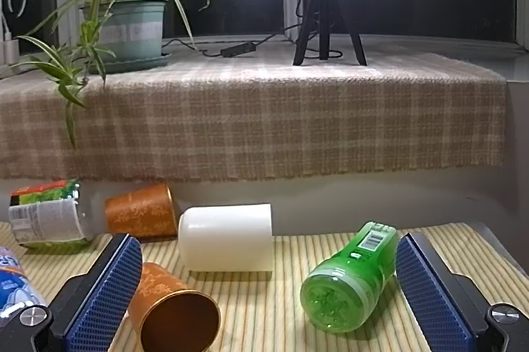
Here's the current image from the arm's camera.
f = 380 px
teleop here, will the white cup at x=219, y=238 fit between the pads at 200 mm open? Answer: Yes
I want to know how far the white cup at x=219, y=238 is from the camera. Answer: 368 mm
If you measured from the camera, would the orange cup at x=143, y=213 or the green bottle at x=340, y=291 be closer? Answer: The green bottle
